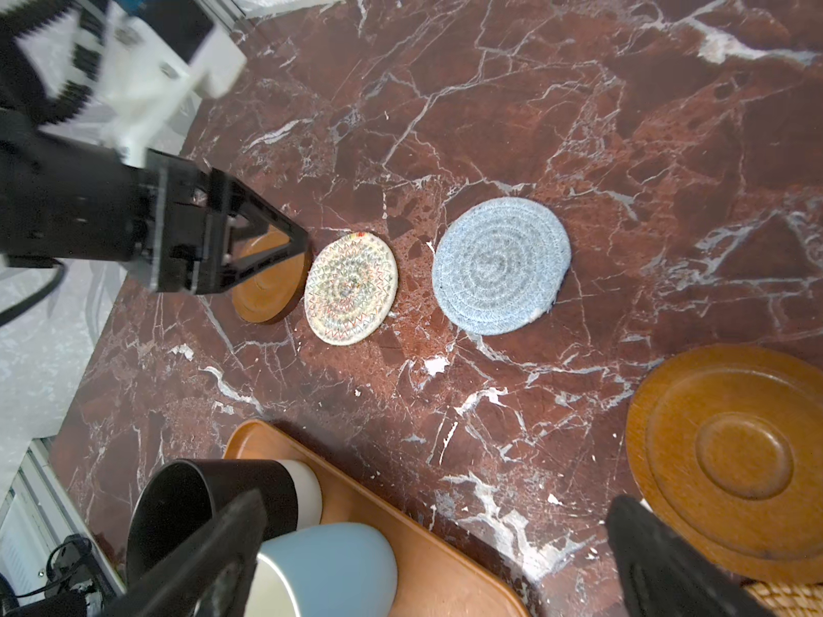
The off-center distance of the tray at x=444, y=585 from the gripper centerline is 1.2 cm right.
In the wrist camera image, the vertical offset of the tray at x=444, y=585 from the gripper's pointing line is 17.7 cm down.
Compared with the jaws, the wooden coaster at x=763, y=464 is off to the right.
Along where the gripper points, the separation between its tips and the wooden coaster at x=763, y=464 is 6.6 cm.
Ignoring sideways offset, the tray at x=444, y=585 is ahead of the fingertips along the gripper's axis by 7.2 cm.
